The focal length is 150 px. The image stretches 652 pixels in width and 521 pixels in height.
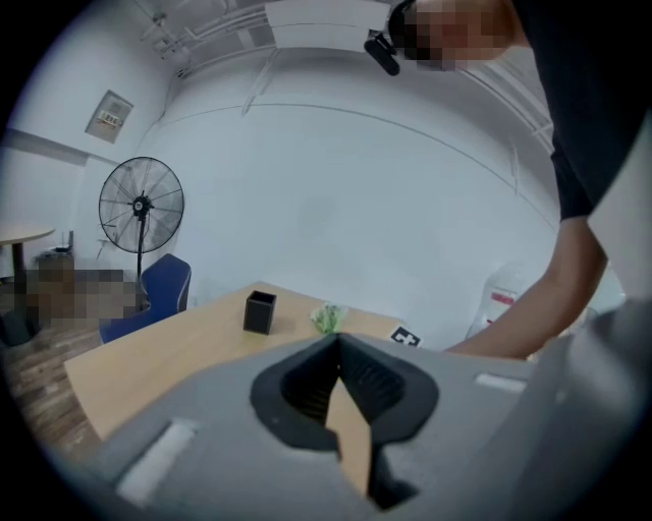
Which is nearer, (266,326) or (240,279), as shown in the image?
(266,326)

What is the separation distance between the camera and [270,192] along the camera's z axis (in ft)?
3.056

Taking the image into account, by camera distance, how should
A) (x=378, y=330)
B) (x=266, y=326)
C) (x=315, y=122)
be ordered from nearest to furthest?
(x=266, y=326) < (x=378, y=330) < (x=315, y=122)

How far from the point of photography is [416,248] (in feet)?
3.024

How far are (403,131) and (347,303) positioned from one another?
130.5 centimetres

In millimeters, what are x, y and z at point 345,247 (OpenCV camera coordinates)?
(83, -62, 935)

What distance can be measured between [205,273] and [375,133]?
1.623 m

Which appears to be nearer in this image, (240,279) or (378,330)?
(378,330)

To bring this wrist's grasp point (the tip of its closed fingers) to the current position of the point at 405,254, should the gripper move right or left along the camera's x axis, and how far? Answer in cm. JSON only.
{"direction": "right", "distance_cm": 46.3}

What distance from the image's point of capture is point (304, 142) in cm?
90.9

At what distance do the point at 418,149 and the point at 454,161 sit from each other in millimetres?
329

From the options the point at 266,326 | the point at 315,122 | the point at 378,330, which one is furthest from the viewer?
the point at 315,122

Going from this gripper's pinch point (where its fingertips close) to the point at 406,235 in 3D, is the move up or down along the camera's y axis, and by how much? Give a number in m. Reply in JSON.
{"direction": "up", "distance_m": 0.197}

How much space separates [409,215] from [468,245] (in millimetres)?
533

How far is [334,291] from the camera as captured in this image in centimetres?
95.0

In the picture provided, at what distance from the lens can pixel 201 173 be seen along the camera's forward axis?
939 mm

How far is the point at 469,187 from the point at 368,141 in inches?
33.29

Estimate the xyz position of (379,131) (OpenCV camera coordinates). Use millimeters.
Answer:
(337, -905, 889)

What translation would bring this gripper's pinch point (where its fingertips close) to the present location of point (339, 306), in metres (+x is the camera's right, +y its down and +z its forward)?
(0.025, 0.162, 0.542)

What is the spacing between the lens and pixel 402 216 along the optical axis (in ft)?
3.000

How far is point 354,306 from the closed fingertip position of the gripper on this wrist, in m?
0.895

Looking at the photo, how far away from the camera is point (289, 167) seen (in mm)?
920

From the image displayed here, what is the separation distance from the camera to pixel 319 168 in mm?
915

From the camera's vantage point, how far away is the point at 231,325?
43.3 cm

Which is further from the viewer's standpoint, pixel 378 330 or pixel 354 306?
pixel 354 306

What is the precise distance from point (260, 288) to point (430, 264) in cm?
108.5

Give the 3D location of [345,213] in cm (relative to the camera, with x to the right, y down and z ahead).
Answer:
(8.4, -27.7, 92.5)
